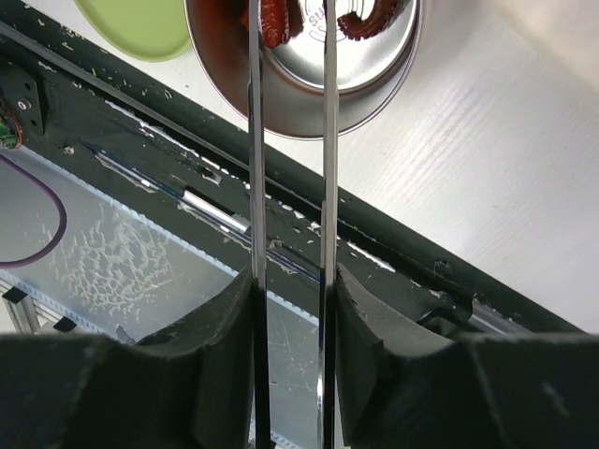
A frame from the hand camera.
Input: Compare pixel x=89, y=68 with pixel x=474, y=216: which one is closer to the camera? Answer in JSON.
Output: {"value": "pixel x=474, y=216"}
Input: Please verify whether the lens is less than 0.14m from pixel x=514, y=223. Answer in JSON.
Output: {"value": false}
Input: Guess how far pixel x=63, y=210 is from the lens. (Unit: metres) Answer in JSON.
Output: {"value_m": 0.395}
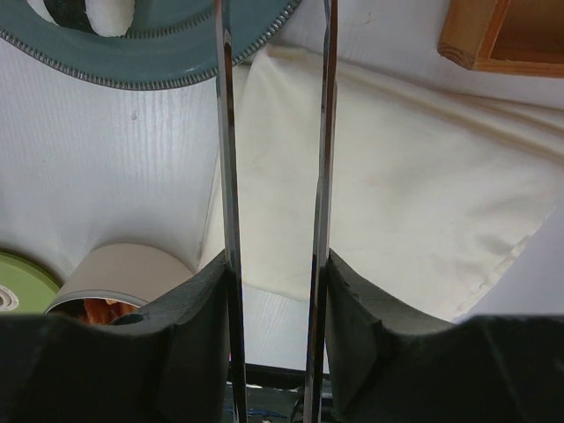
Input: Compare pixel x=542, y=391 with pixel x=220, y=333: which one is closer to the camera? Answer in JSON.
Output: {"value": "pixel x=542, y=391"}
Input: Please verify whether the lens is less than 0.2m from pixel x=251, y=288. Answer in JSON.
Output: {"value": false}
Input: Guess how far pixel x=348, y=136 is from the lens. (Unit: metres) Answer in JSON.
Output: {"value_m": 0.216}
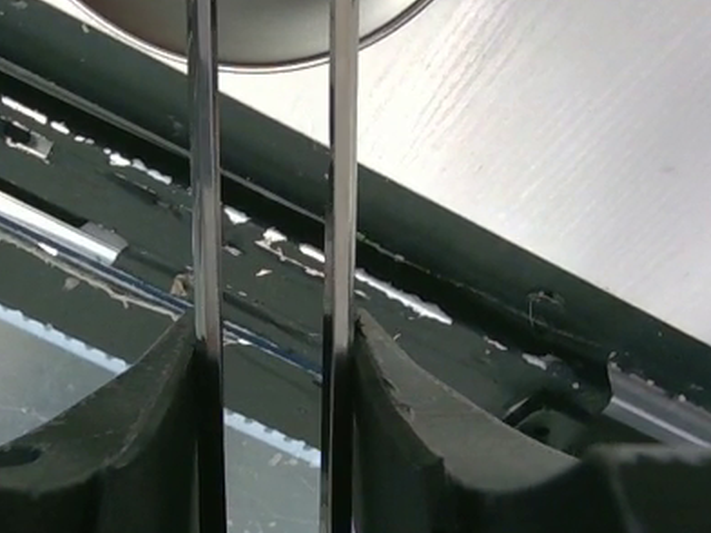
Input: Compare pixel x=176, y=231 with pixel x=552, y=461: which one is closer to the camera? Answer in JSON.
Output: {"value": "pixel x=552, y=461"}
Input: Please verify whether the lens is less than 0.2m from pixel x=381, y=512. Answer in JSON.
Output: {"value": true}
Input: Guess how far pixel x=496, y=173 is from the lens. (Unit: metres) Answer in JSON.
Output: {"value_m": 0.246}
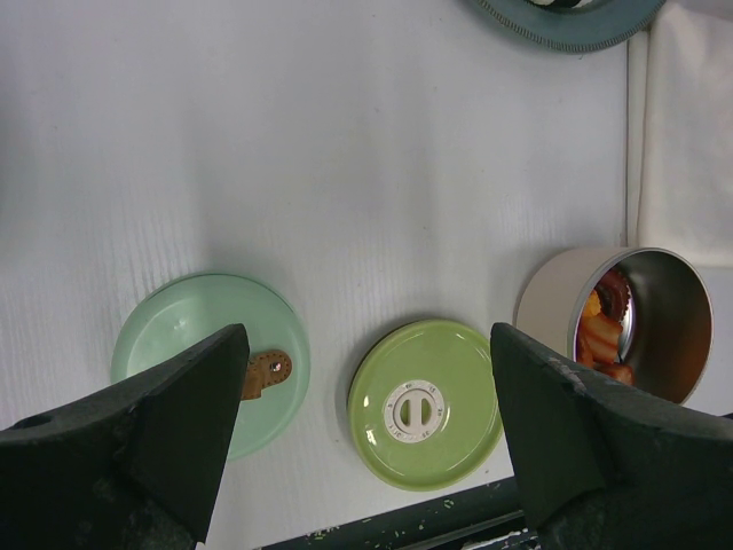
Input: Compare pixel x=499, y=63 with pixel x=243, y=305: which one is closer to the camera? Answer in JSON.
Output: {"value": "pixel x=243, y=305"}
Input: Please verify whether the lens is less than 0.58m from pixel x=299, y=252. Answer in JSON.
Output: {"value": true}
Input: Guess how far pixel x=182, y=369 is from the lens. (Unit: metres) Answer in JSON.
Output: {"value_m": 0.102}
